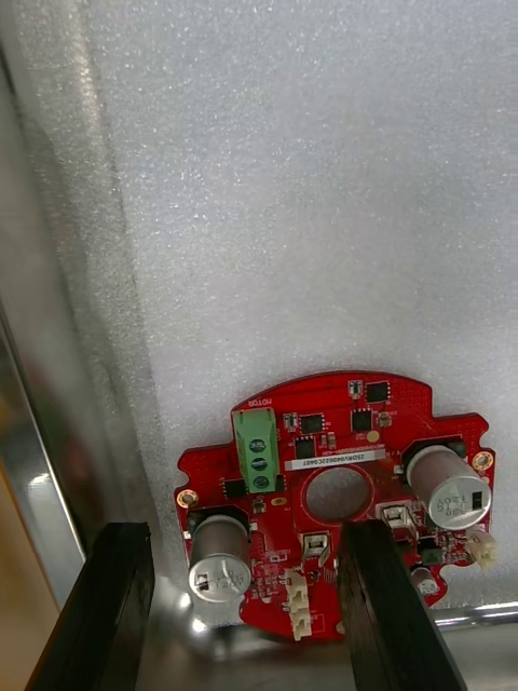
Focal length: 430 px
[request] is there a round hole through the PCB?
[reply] Yes, there's a round hole near the middle of it.
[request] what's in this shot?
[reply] A red circuit board with a green terminal block and big silver capacitors lies on a pale foam-like surface in a metal-sided container, with two dark gripper fingers at the bottom edge.
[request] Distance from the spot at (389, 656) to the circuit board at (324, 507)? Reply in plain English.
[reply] The distance is about 5.4 centimeters.
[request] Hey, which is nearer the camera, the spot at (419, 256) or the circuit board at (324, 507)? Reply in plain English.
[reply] The spot at (419, 256) sits closer.
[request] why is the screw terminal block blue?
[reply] It's green, not blue.
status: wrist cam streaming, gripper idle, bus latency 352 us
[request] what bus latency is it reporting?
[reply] Bus latency is 352 us.
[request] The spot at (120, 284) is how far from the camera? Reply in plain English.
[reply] The camera is 9.9 centimeters from the spot at (120, 284).
